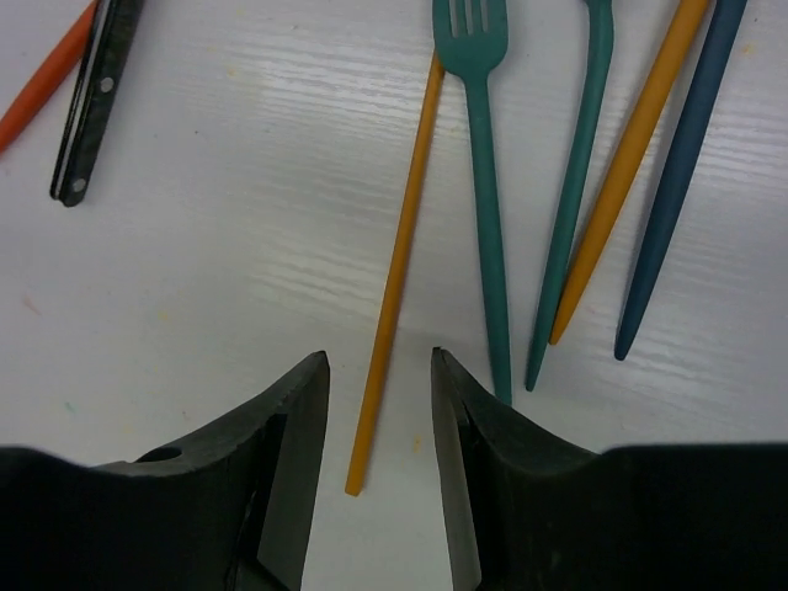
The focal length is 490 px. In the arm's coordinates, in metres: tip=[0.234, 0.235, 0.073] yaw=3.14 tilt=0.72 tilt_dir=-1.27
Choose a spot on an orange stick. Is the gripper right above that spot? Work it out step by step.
Orange stick: pixel (69, 49)
Where the gripper would land: (413, 326)
Gap right in the picture ≈ -0.138 m
Gap up in the picture ≈ 0.111 m
Picture right, in the arm's axes = (cos(yaw), sin(yaw)) = (cos(3.14), sin(3.14)) = (-1.000, 0.002)
Picture up, in the arm's axes = (-sin(yaw), cos(yaw)) = (-0.002, -1.000)
Move = gap right × picture right + gap up × picture up = -0.138 × (-1.000, 0.002) + 0.111 × (-0.002, -1.000) = (0.138, -0.111) m
Target = tip + move = (0.234, 0.235) + (0.138, -0.111) = (0.372, 0.124) m
Length of the move = √(0.138² + (-0.111)²) = 0.177 m
Lined up (within 0.02 m)? 0.177 ≥ 0.02, so no
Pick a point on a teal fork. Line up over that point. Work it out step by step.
Teal fork: pixel (469, 27)
Where the gripper would land: (413, 326)
Gap right in the picture ≈ 0.023 m
Gap up in the picture ≈ 0.101 m
Picture right, in the arm's axes = (cos(yaw), sin(yaw)) = (cos(3.14), sin(3.14)) = (-1.000, 0.002)
Picture up, in the arm's axes = (-sin(yaw), cos(yaw)) = (-0.002, -1.000)
Move = gap right × picture right + gap up × picture up = 0.023 × (-1.000, 0.002) + 0.101 × (-0.002, -1.000) = (-0.023, -0.101) m
Target = tip + move = (0.234, 0.235) + (-0.023, -0.101) = (0.211, 0.134) m
Length of the move = √((-0.023)² + (-0.101)²) = 0.104 m
Lined up before the move (within 0.02 m)? 0.104 ≥ 0.02, so no
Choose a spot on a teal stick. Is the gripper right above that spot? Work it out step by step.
Teal stick: pixel (597, 68)
Where the gripper would land: (413, 326)
Gap right in the picture ≈ 0.062 m
Gap up in the picture ≈ 0.088 m
Picture right, in the arm's axes = (cos(yaw), sin(yaw)) = (cos(3.14), sin(3.14)) = (-1.000, 0.002)
Picture up, in the arm's axes = (-sin(yaw), cos(yaw)) = (-0.002, -1.000)
Move = gap right × picture right + gap up × picture up = 0.062 × (-1.000, 0.002) + 0.088 × (-0.002, -1.000) = (-0.062, -0.088) m
Target = tip + move = (0.234, 0.235) + (-0.062, -0.088) = (0.172, 0.147) m
Length of the move = √((-0.062)² + (-0.088)²) = 0.108 m
Lined up (within 0.02 m)? 0.108 ≥ 0.02, so no
